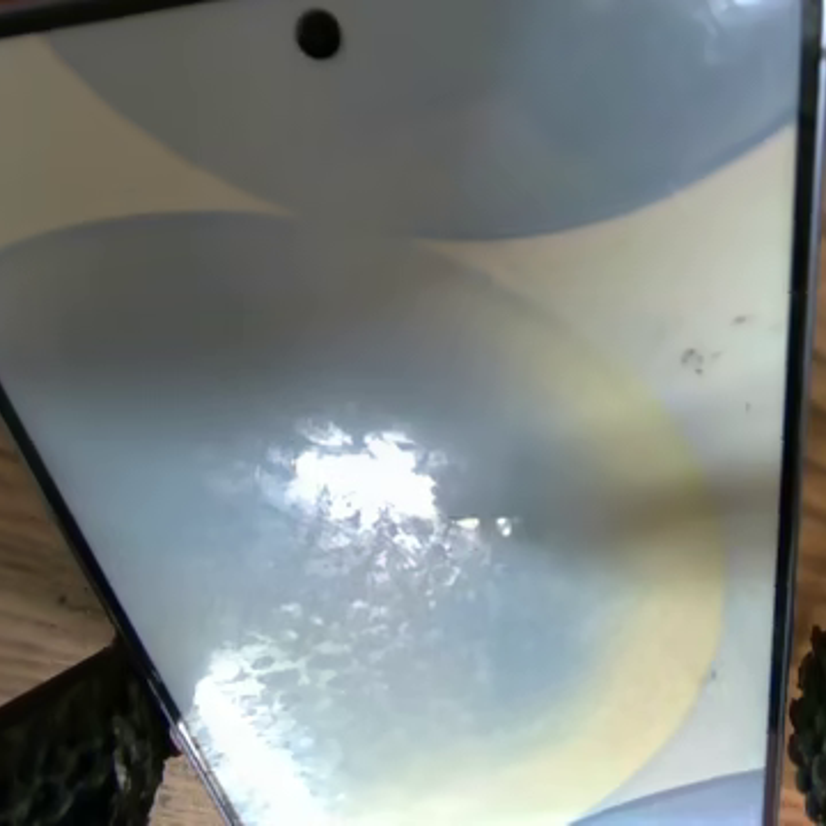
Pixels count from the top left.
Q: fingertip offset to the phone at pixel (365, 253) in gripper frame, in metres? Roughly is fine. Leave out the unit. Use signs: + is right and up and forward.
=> -0.01, +0.06, +0.00
